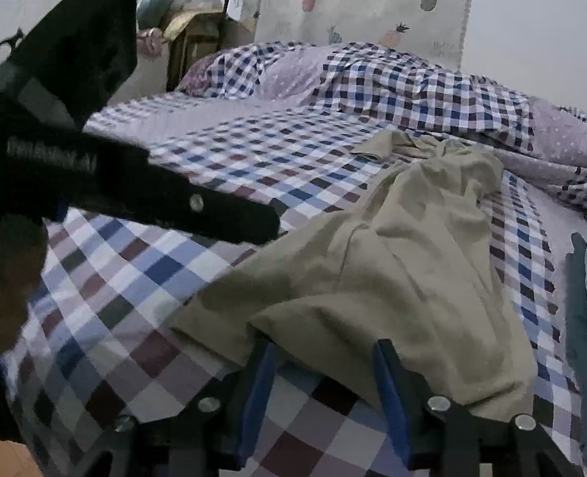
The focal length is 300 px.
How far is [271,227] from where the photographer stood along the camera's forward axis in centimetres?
13.7

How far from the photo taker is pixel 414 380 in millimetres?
86

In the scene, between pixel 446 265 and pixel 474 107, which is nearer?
pixel 446 265

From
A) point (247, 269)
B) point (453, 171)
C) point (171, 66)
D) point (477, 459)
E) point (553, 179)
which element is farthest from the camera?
point (171, 66)

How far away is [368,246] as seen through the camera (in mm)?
193

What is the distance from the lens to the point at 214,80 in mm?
980

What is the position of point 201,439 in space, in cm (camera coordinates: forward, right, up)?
(6.1, -2.5, -5.0)

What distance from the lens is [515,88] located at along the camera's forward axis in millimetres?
868

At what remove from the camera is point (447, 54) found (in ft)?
3.232

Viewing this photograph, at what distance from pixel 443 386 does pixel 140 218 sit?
155mm

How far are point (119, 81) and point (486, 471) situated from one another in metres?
0.327

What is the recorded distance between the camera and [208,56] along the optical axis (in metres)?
1.060

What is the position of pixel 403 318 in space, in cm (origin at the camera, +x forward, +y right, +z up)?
(15.0, 5.9, -4.3)

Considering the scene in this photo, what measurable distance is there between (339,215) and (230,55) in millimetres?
1026

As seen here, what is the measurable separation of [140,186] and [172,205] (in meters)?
0.019

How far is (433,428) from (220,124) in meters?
0.693

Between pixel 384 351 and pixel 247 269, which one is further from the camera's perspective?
pixel 247 269

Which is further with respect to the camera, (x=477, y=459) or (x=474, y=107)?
(x=474, y=107)

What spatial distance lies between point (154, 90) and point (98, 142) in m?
1.590

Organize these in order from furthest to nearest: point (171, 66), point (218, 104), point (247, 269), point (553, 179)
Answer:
point (171, 66)
point (218, 104)
point (553, 179)
point (247, 269)

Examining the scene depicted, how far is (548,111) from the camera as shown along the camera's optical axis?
57.5cm

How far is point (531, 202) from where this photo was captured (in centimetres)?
53.1

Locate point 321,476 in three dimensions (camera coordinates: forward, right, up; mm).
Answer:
(115, 11, -119)
